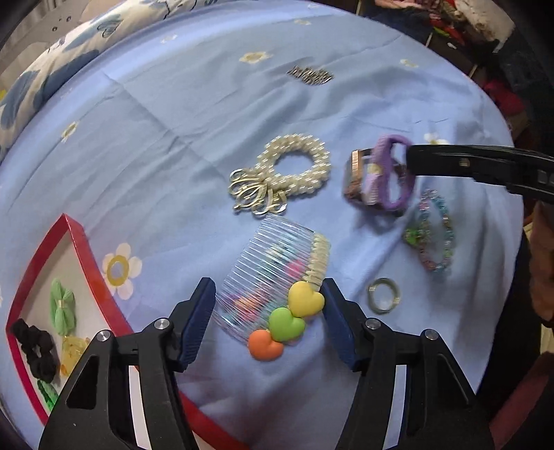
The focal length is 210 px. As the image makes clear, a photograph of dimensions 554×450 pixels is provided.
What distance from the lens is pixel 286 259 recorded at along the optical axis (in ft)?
0.404

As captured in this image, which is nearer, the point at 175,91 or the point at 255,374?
the point at 255,374

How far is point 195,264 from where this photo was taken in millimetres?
136

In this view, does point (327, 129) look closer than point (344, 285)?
No

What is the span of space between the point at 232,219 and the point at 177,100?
7.13 inches

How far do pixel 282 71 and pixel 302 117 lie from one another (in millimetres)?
114

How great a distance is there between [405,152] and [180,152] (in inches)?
7.12

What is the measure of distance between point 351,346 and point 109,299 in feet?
0.501

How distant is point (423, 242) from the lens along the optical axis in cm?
13.4

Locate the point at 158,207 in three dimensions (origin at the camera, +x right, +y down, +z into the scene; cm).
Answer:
(-8.7, -1.7, 15.6)

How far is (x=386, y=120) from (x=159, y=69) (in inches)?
13.96

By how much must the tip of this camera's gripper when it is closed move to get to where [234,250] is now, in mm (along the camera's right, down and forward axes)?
(-21, -20, 9)

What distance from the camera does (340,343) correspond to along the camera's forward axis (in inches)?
3.01

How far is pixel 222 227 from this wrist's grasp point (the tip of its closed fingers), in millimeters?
49

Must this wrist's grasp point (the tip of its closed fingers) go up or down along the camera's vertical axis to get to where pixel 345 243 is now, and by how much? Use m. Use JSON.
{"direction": "up", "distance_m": 0.024}

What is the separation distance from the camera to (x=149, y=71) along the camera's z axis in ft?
0.830

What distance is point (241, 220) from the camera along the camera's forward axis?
5.84 inches

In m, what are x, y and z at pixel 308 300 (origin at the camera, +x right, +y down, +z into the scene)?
(0.021, 0.036, 0.102)

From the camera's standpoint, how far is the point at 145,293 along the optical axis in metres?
0.128

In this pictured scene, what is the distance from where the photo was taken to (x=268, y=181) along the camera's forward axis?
152mm

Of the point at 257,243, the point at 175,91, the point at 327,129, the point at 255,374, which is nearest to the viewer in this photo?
the point at 255,374

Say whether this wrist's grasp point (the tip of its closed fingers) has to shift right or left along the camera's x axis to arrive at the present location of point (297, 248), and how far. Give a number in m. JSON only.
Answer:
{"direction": "right", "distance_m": 0.018}

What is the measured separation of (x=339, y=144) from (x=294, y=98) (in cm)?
8.3

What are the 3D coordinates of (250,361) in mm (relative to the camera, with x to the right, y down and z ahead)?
(-10, 80, 109)

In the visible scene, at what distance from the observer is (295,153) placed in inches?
6.65

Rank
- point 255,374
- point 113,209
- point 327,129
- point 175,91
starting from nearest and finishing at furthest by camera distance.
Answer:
point 255,374
point 113,209
point 327,129
point 175,91

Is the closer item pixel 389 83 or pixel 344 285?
pixel 344 285
